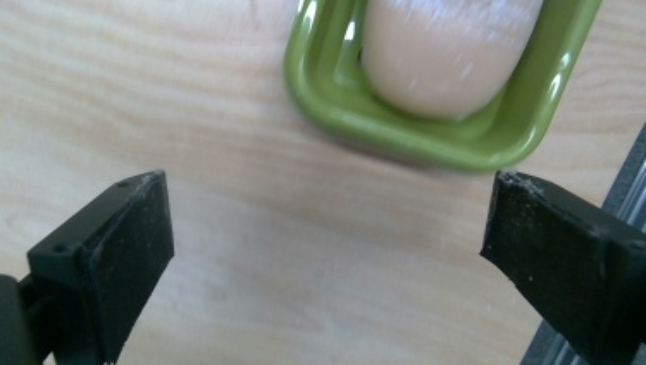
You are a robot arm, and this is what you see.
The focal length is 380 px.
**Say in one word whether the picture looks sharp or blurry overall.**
Blurry

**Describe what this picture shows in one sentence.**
A robot gripper's two black fingers are open above a light wooden surface, near a green dish holding a smooth, pale pinkish object.

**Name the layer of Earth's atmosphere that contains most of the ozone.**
The stratosphere

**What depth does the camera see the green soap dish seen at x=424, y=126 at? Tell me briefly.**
It's roughly 13.5 centimetres from the lens.

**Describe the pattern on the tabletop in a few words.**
Pale, streaky wood grain

